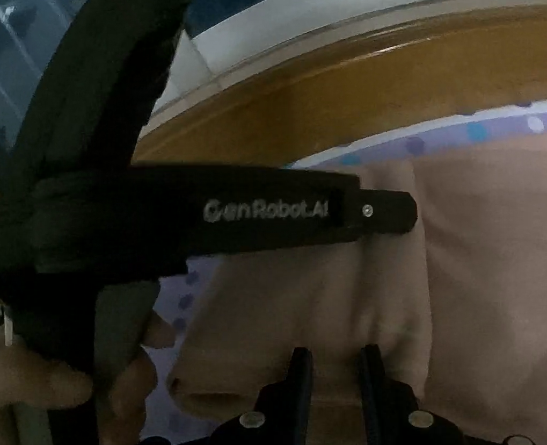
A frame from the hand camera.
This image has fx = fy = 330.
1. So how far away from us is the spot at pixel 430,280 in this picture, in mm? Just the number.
137
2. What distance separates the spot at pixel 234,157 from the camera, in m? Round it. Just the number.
0.26
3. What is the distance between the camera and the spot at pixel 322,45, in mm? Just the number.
207
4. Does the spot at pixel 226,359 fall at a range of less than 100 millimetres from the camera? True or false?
false
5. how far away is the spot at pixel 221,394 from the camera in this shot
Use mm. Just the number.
133
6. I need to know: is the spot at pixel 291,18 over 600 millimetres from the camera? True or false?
false
